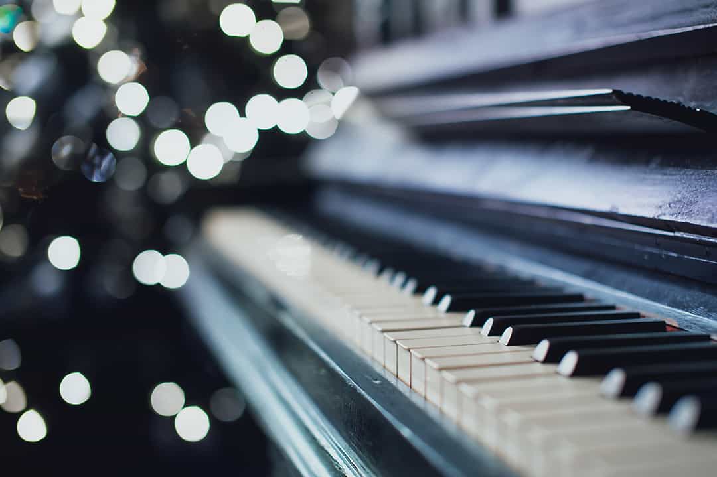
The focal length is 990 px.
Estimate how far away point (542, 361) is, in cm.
42.4
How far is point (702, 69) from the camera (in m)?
0.482
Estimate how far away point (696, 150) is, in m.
0.490
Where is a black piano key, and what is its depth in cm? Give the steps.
Location: (610, 341)
Opposite edges: (536, 350), (708, 334)
Size in the image = √((708 - 536)² + (350 - 334)²) = 173 px
Actual size ≈ 7.5 cm
Distance from the camera = focal length × actual size / size in the image = 990 × 7.5 / 173 = 42.9 cm
